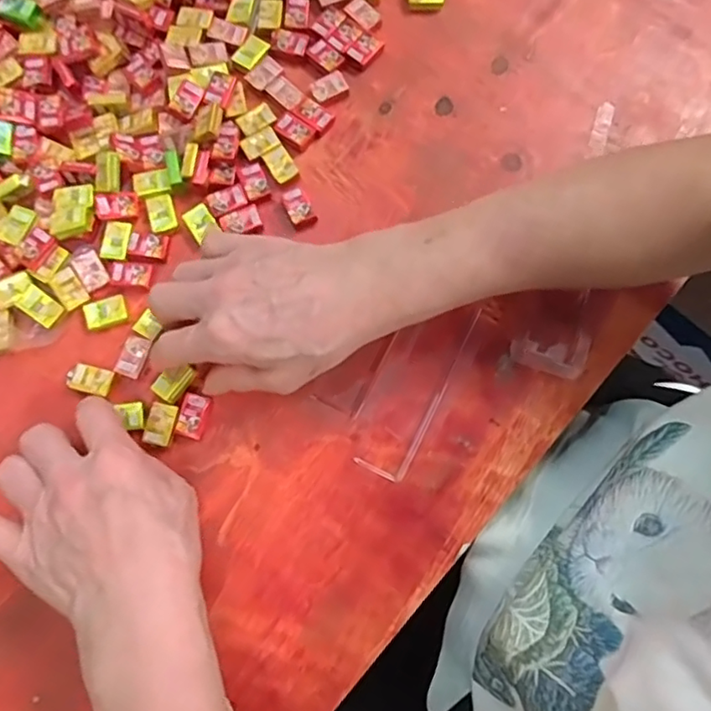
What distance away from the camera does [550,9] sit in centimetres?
42.9

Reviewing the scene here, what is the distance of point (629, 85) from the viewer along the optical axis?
0.411 m

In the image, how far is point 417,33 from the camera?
1.389 feet

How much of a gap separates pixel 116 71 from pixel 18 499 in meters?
0.295

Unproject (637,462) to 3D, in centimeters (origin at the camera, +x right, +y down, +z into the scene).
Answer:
(14.2, 5.4, 29.5)

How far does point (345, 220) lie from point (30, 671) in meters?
0.330

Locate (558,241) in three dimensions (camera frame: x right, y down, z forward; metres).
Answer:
(0.101, -0.057, 0.290)

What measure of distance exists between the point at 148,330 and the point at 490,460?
8.91 inches

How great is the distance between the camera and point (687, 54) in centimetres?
41.6

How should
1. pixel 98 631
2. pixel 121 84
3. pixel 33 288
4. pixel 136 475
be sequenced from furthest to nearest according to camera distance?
pixel 121 84, pixel 33 288, pixel 136 475, pixel 98 631

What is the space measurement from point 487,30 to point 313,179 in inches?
6.79

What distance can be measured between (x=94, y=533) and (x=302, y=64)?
1.099 ft

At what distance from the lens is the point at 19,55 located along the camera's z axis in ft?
1.340

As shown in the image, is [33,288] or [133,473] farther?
[33,288]

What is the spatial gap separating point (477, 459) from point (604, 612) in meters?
0.108

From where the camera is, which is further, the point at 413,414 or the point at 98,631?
the point at 413,414

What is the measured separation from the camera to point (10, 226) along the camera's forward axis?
0.377 metres

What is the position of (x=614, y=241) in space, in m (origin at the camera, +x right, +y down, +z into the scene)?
(0.128, -0.056, 0.289)

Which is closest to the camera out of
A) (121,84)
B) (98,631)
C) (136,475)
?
(98,631)

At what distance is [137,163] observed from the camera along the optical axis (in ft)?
1.288

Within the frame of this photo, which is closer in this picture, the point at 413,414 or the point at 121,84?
the point at 413,414

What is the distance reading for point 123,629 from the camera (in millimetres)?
253

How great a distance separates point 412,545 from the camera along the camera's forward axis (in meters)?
0.345
